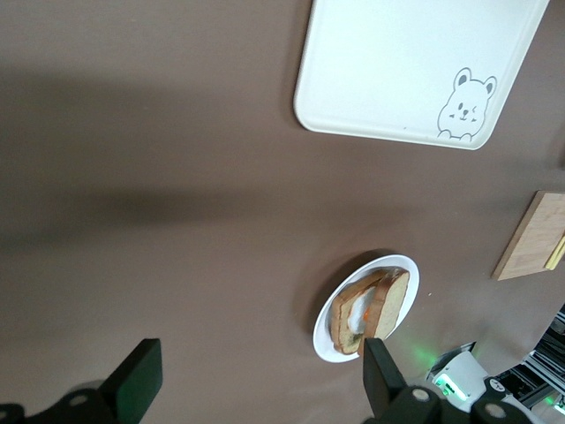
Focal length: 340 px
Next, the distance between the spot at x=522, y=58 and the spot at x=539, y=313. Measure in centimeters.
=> 103.5 centimeters
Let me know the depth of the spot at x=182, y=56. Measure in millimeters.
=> 300 millimeters
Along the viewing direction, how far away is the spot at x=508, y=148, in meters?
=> 0.623 meters
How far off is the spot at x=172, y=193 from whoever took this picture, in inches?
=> 13.9 inches
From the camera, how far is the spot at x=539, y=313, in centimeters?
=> 118.8 centimeters
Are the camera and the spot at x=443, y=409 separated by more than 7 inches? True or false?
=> false
